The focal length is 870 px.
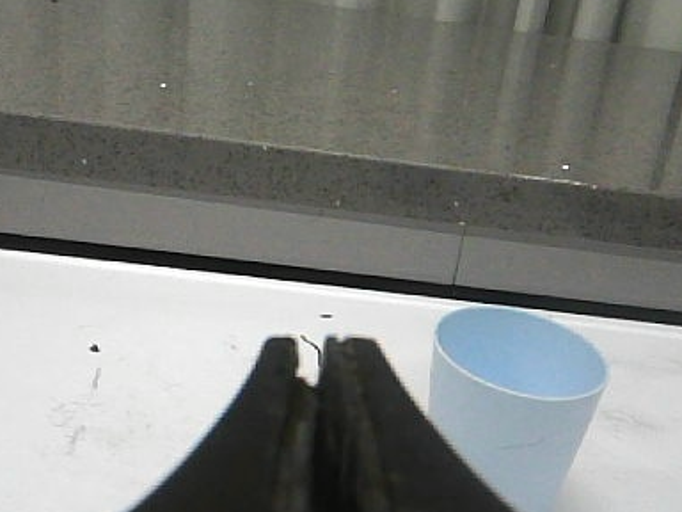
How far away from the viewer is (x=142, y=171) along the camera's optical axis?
22.34 inches

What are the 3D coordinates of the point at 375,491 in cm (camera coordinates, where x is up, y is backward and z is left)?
(-2.2, -8.3, -0.3)

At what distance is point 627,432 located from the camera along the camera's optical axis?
489 mm

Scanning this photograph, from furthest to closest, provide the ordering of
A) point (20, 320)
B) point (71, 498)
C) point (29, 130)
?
point (29, 130) > point (20, 320) > point (71, 498)

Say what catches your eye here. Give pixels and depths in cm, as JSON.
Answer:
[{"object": "cup", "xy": [514, 411], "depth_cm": 35.8}]

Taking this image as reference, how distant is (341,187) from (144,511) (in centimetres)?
49.8

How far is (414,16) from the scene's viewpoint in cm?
113.8

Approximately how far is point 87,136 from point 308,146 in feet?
0.466

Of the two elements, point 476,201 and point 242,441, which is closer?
point 242,441

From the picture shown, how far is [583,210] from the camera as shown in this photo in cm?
57.8

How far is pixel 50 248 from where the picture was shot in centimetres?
59.3

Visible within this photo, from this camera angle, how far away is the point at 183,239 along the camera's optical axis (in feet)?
1.946

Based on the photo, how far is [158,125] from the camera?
56.5cm

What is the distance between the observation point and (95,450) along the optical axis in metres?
0.411

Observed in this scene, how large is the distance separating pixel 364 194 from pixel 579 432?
245mm

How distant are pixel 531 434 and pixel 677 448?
16.0 centimetres

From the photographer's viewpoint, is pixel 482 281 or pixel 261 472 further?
pixel 482 281

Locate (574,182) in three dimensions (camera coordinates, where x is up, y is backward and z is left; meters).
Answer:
(0.049, -0.574, -0.154)
